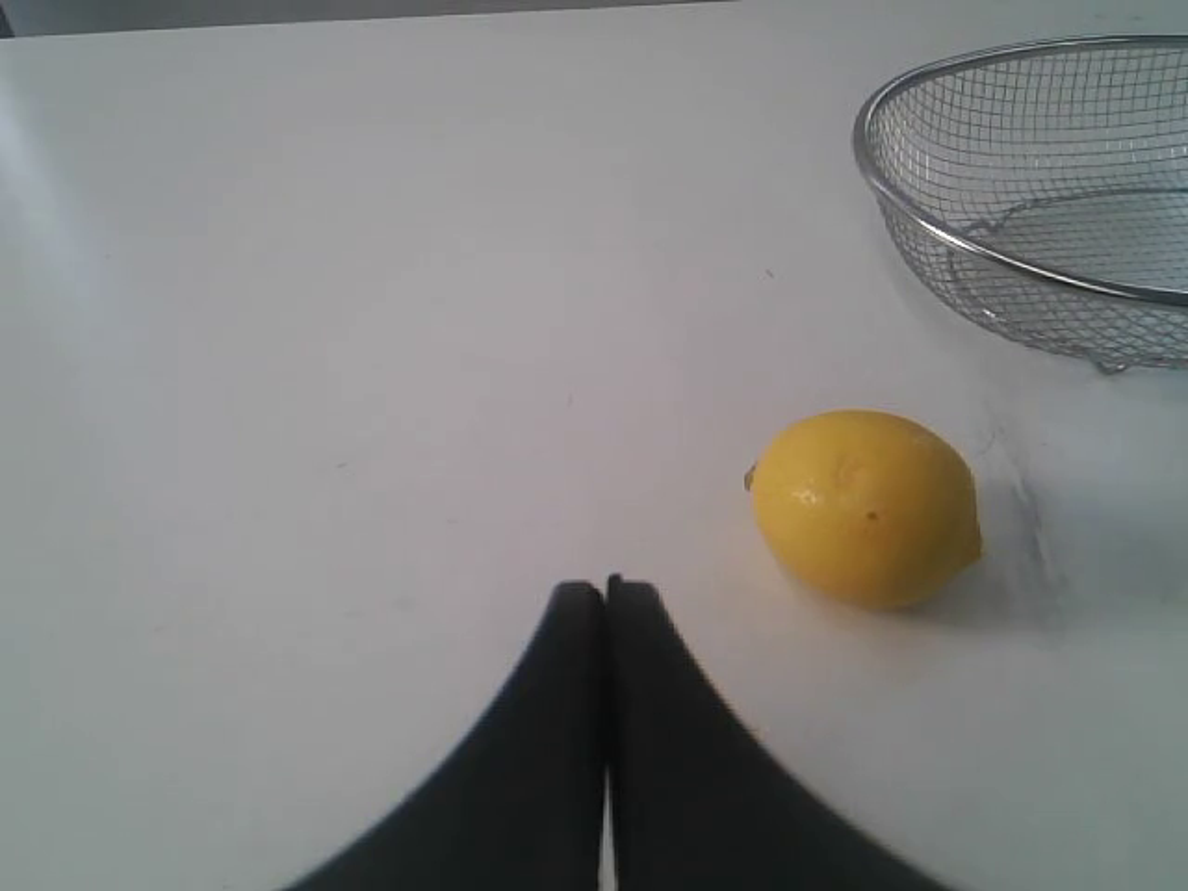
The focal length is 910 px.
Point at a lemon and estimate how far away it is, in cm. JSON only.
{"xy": [865, 505], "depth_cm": 23.6}
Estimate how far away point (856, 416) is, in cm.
25.9
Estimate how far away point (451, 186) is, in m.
0.473
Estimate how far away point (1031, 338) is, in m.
0.355
